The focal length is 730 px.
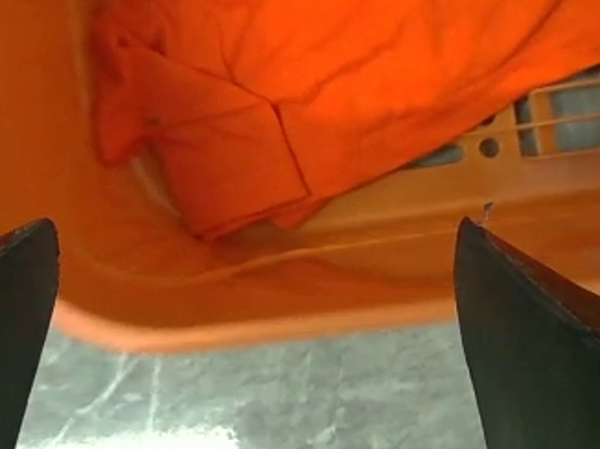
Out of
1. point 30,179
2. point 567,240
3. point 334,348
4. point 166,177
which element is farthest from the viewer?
point 334,348

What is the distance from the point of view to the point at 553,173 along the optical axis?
0.35 metres

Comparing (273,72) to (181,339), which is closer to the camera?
(181,339)

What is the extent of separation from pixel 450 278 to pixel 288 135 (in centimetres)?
13.2

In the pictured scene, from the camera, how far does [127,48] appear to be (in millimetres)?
327

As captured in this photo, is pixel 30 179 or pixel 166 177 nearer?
pixel 30 179

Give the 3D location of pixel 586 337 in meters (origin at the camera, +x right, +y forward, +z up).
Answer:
(0.034, 0.090, -0.013)

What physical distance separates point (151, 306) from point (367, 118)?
5.91 inches

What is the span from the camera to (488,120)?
13.89 inches

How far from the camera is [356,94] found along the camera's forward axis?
0.34 meters

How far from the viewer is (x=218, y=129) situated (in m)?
0.34

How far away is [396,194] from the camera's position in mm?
359

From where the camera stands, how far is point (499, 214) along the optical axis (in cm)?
35.2

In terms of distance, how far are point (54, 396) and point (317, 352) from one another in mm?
148

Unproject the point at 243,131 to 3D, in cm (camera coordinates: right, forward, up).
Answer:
(-2.7, 34.3, 4.5)

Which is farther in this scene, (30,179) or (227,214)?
(227,214)

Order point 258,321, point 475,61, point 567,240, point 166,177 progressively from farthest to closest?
1. point 166,177
2. point 475,61
3. point 567,240
4. point 258,321

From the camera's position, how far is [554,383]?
0.321 ft

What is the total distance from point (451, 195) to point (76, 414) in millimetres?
236

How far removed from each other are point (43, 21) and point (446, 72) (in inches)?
7.12

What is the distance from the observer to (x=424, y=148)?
0.35 m

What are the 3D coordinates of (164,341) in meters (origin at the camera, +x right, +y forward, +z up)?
(-0.041, 0.223, -0.035)

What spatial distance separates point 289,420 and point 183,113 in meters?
0.17
